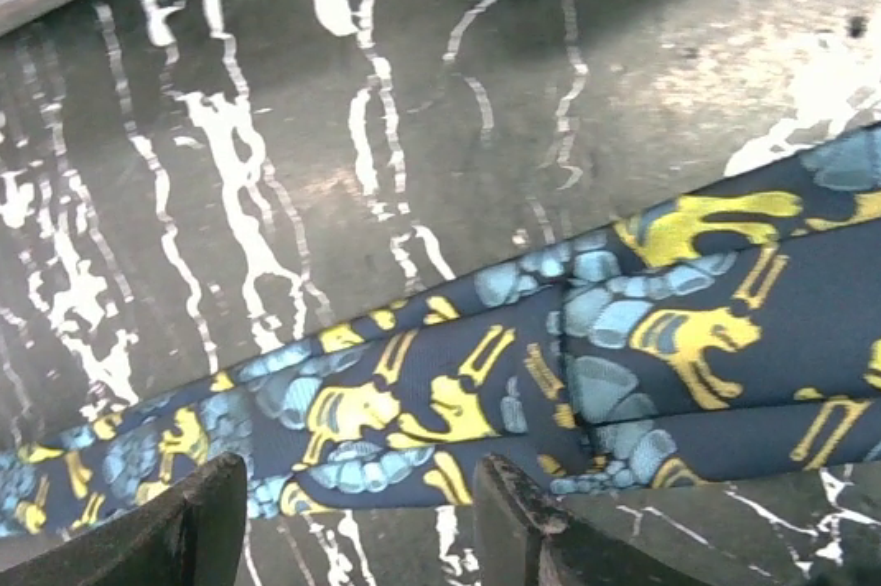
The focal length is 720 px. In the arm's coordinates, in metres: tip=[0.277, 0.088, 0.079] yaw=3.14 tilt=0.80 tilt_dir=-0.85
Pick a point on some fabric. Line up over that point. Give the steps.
Fabric: at (825, 316)
Going straight down, the gripper lands at: (476, 395)
Error right in the picture ≈ 0.078 m
Error up in the picture ≈ 0.030 m
Picture right, in the arm's axes = (cos(yaw), sin(yaw)) = (cos(3.14), sin(3.14)) = (-1.000, 0.002)
Picture up, in the arm's axes = (-sin(yaw), cos(yaw)) = (-0.002, -1.000)
Move = error right × picture right + error up × picture up = 0.078 × (-1.000, 0.002) + 0.030 × (-0.002, -1.000) = (-0.078, -0.030) m
New position = tip + move = (0.277, 0.088) + (-0.078, -0.030) = (0.199, 0.058) m
Distance to move = √((-0.078)² + (-0.030)²) = 0.084 m
Lined up to begin with (within 0.02 m)? 0.084 ≥ 0.02, so no
